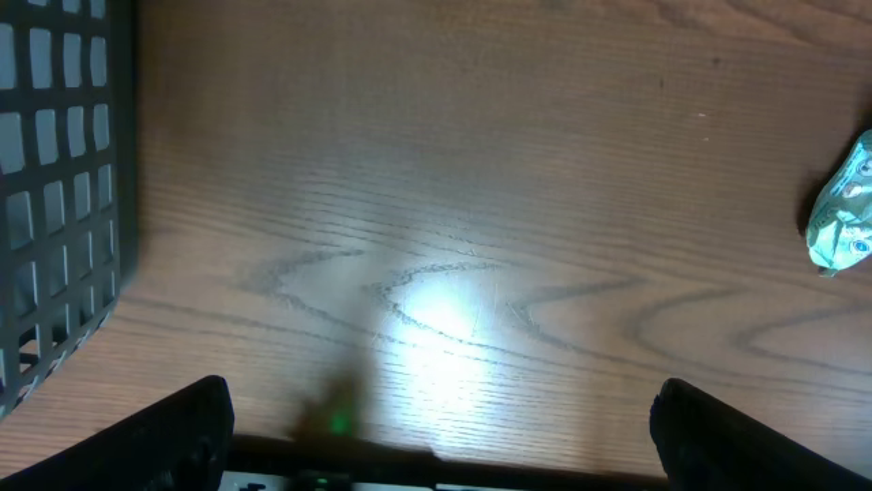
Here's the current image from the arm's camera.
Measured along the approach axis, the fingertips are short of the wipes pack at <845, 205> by 221 mm.
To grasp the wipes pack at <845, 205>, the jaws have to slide right.
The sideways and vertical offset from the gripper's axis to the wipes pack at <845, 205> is 287 mm right and 38 mm down.
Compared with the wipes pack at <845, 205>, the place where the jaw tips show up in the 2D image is lower.
